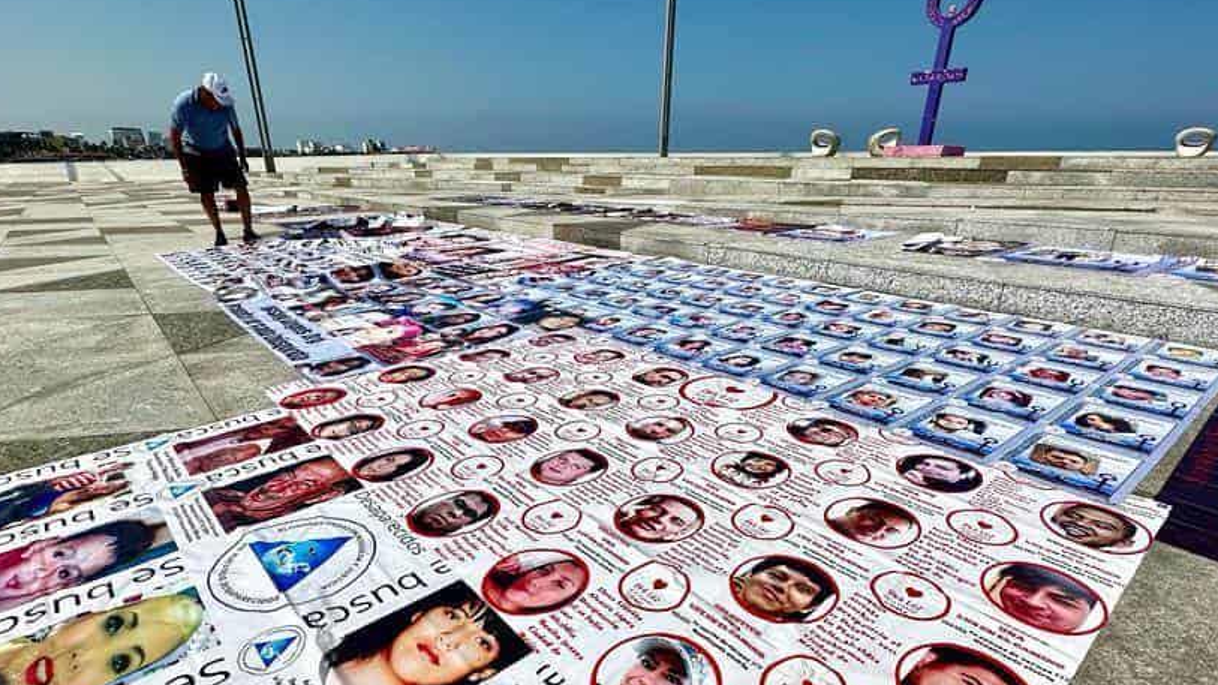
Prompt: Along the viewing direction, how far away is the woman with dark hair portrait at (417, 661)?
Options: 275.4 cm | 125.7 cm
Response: 125.7 cm

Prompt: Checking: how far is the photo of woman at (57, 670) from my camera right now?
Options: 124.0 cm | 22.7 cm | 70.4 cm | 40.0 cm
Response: 124.0 cm

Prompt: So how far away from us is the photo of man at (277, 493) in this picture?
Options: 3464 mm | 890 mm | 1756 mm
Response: 1756 mm

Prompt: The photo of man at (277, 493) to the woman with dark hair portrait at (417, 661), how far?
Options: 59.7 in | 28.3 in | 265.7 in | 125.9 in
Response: 28.3 in

